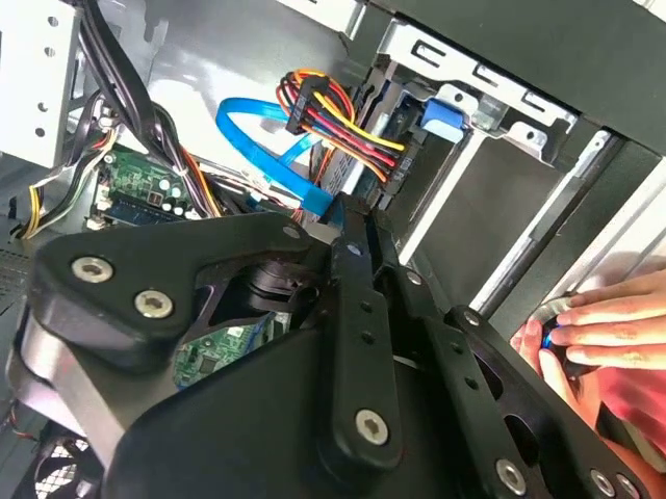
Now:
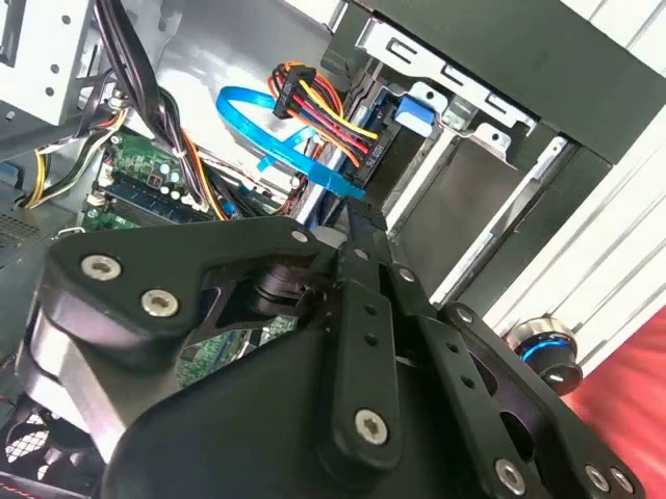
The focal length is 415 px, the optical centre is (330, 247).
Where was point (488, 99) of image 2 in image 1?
[525, 98]
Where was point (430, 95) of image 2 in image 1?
[459, 97]
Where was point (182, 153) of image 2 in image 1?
[184, 171]
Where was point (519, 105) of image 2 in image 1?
[559, 101]
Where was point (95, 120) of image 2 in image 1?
[87, 144]
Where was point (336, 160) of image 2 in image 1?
[358, 175]
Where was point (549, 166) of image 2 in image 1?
[592, 163]
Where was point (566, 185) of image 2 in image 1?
[611, 182]
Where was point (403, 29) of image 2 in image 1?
[429, 30]
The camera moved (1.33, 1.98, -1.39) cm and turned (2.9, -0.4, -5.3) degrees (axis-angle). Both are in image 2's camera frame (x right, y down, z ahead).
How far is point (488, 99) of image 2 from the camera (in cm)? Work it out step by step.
Match in image 1: (525, 98)
Lens distortion: small
Without the rotation = (525, 98) rotated by (-2.9, 0.4, 5.3) degrees = (537, 139)
Parallax in x = 537 - 488 = 49 px
Pixels from centre = 537 - 330 = 207 px
Depth = (focal length · move right - pixels from centre · move ahead) / parallax = (415 · 1.33 - 207 · (-1.39)) / 49 = (551.95 - (-287.73)) / 49 = 839.68 / 49 = 17.1 cm
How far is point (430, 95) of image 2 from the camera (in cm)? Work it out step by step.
Match in image 1: (459, 97)
Lens distortion: small
Without the rotation = (459, 97) rotated by (-2.9, 0.4, 5.3) degrees = (472, 132)
Parallax in x = 472 - 430 = 42 px
Pixels from centre = 472 - 330 = 142 px
Depth = (focal length · move right - pixels from centre · move ahead) / parallax = (415 · 1.33 - 142 · (-1.39)) / 42 = (551.95 - (-197.38)) / 42 = 749.33 / 42 = 17.8 cm
